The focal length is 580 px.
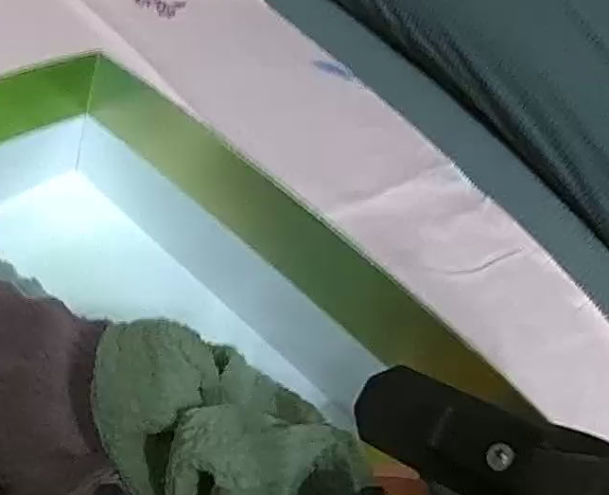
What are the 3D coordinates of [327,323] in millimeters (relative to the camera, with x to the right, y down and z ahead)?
(9, 29, 226)

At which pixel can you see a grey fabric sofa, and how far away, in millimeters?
(577, 21), 558 millimeters

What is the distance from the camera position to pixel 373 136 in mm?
456

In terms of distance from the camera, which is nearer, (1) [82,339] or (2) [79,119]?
(1) [82,339]

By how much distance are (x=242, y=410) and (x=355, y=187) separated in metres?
0.270

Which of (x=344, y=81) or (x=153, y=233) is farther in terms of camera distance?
(x=344, y=81)

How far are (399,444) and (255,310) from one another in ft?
0.464

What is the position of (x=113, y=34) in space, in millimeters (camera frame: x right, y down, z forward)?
(-133, -160, 389)

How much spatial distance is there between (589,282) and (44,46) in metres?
0.482

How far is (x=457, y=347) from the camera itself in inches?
7.75

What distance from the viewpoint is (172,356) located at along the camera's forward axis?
13.8 centimetres

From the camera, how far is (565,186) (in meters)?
0.574

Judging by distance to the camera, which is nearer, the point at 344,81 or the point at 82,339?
the point at 82,339

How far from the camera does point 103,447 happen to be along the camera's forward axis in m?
0.134

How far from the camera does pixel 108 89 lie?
23.9 centimetres

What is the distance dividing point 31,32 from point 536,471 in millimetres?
398

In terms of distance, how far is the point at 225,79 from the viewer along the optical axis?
1.362 feet

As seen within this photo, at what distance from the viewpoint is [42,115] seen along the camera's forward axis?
0.753 ft
